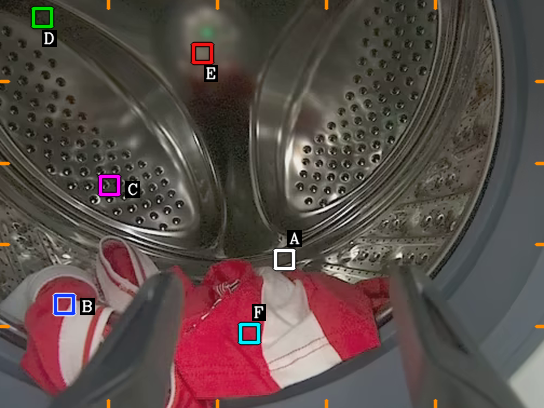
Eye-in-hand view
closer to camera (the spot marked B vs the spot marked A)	The spot marked B
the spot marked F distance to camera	0.31 meters
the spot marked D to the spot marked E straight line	0.15 meters
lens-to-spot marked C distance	0.60 meters
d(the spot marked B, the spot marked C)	0.31 meters
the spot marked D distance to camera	0.52 meters
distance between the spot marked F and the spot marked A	0.31 meters
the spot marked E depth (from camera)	0.53 meters
